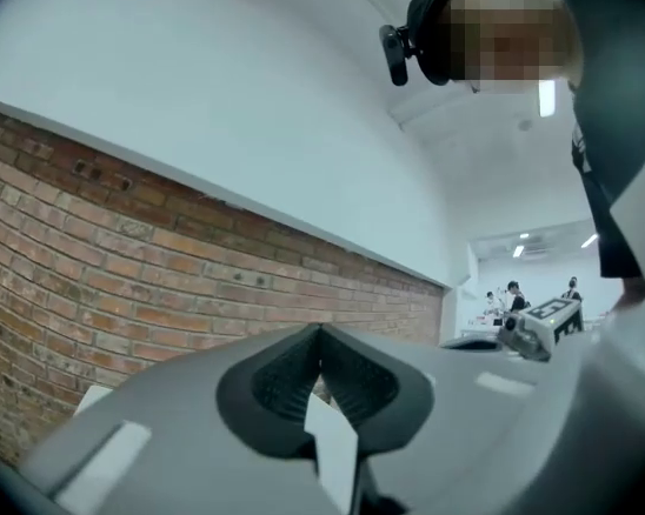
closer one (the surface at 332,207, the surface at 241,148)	surface at 241,148
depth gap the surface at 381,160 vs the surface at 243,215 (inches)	17
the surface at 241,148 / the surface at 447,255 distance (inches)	97
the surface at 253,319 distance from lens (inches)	24
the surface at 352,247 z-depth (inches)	33
